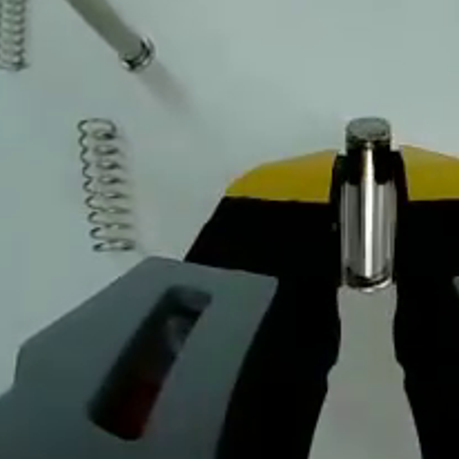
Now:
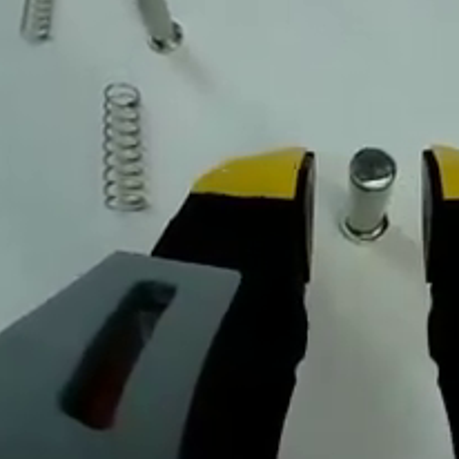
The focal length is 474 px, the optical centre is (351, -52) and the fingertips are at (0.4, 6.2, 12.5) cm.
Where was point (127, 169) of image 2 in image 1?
[110, 207]
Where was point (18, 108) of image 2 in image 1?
[3, 146]
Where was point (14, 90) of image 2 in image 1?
out of view
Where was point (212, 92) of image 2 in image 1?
[187, 109]
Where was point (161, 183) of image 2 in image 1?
[145, 220]
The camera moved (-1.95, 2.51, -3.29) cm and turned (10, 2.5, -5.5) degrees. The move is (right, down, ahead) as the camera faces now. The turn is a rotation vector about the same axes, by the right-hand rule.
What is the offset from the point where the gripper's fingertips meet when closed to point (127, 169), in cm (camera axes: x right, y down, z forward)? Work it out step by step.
Match in image 1: (110, 207)
Lens distortion: too large to triangulate
Estimated depth ≈ 15.2 cm
Right of the camera ≈ -8.6 cm
Down from the camera ≈ 8.5 cm
From the fingertips = (right, down, depth) - fingertips = (-8.6, 8.5, 15.2) - (0.4, 6.2, 12.5) = (-9.0, 2.3, 2.7) cm
Between the fingers? no
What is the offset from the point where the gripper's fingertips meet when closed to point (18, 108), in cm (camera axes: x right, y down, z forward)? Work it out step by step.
Match in image 1: (3, 146)
Lens distortion: too large to triangulate
Estimated depth ≈ 16.4 cm
Right of the camera ≈ -14.8 cm
Down from the camera ≈ 7.1 cm
From the fingertips = (right, down, depth) - fingertips = (-14.8, 7.1, 16.4) - (0.4, 6.2, 12.5) = (-15.2, 0.9, 3.9) cm
Between the fingers? no
